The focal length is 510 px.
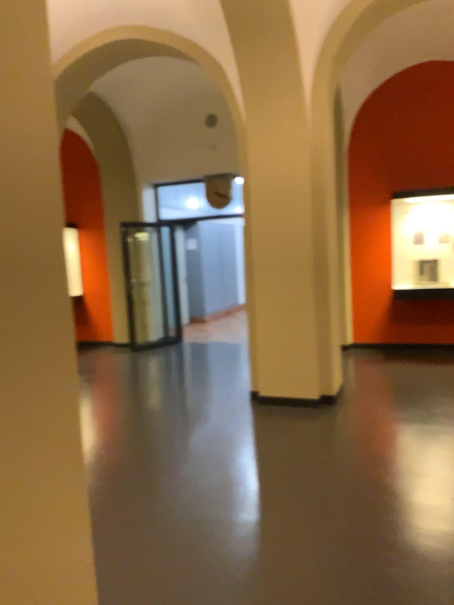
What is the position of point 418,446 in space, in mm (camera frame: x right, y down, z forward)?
(1372, 1075, 3643)

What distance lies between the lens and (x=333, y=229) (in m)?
4.54

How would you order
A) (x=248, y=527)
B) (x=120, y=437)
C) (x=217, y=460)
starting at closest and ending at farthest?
(x=248, y=527) < (x=217, y=460) < (x=120, y=437)

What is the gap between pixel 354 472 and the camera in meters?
3.30

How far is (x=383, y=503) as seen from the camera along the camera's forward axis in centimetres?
289

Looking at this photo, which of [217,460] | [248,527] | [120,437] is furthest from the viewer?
[120,437]

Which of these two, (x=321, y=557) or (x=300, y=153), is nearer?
(x=321, y=557)

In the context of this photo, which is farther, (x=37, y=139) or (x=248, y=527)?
(x=248, y=527)

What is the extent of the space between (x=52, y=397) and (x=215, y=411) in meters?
3.75

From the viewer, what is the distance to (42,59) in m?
1.00

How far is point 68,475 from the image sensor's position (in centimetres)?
104

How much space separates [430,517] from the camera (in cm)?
272

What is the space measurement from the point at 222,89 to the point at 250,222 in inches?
46.8

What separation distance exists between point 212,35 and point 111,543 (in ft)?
12.8

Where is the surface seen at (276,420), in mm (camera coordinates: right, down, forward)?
(432, 1065, 4359)

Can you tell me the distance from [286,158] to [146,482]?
2.90 m

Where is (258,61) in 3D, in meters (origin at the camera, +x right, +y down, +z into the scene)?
(0.26, -1.95, 4.26)

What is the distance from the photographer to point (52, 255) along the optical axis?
103 cm

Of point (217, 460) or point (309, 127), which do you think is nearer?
point (217, 460)

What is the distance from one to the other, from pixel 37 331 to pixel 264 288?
12.3 ft

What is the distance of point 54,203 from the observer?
1.02m

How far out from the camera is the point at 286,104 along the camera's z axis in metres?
4.37

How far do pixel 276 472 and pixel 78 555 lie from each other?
8.10 feet
